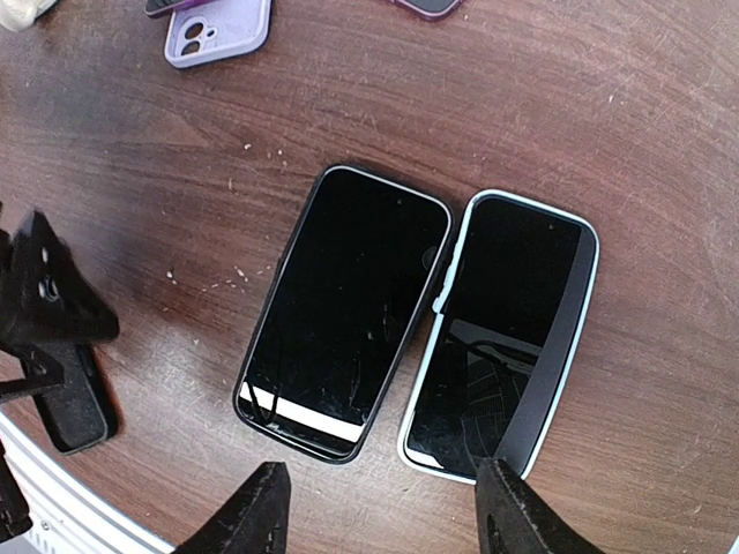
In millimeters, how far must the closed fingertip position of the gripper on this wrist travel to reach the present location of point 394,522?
137

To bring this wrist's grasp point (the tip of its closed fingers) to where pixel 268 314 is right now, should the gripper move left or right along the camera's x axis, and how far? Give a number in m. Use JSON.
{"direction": "left", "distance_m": 0.057}

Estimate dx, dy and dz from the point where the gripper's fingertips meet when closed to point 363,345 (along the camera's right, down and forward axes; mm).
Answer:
(-8, -19, 101)

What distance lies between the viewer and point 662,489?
18.2 centimetres

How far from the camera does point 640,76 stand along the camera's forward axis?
0.659 feet

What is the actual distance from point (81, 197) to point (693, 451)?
0.46 m

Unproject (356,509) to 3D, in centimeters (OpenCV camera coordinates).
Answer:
(-1.1, 13.5, 19.8)

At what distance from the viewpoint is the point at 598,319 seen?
19.5cm

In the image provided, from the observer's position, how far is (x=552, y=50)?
0.21m

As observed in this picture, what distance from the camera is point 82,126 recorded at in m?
0.23

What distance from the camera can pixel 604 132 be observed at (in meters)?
0.20

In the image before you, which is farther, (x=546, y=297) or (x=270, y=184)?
(x=270, y=184)

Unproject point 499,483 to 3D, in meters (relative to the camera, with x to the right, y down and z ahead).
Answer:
(0.029, 0.049, 0.079)

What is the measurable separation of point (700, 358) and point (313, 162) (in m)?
0.27

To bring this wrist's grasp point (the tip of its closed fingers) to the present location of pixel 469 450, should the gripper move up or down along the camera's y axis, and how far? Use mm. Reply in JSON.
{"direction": "down", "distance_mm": 37}

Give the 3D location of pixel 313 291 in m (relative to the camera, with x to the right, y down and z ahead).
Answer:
(-0.031, 0.009, 0.196)

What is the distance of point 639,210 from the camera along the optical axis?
0.20m

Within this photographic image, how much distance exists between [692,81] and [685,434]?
0.25 meters

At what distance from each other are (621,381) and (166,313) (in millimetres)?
273

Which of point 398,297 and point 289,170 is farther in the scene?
point 289,170

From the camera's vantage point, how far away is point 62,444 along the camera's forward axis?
212 mm

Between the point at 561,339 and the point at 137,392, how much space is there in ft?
0.83

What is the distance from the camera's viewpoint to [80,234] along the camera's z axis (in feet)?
0.73

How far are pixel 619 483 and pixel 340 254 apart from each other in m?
0.22

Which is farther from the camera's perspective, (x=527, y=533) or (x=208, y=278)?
(x=208, y=278)
